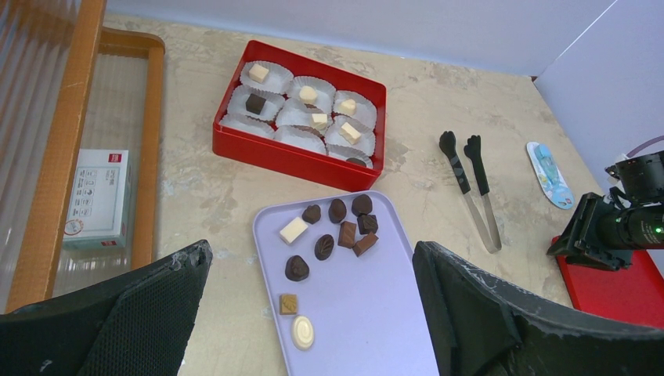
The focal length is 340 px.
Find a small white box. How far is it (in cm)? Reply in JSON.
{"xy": [98, 215], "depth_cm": 34.9}
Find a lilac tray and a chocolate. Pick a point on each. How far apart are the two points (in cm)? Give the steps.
Lilac tray: pixel (358, 295), depth ≈ 44.6 cm
Chocolate: pixel (296, 265), depth ≈ 42.5 cm
Gap in the image plane ≈ 9.1 cm
Depth gap = 44.6 - 42.5 = 2.1 cm
Distance = √(gap in the image plane² + depth gap²) = √(9.1² + 2.1²) = 9.3 cm
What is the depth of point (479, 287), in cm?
9.5
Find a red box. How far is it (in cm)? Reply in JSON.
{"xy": [257, 150], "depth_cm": 47.1}
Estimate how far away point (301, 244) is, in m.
0.458
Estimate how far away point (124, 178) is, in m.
0.377
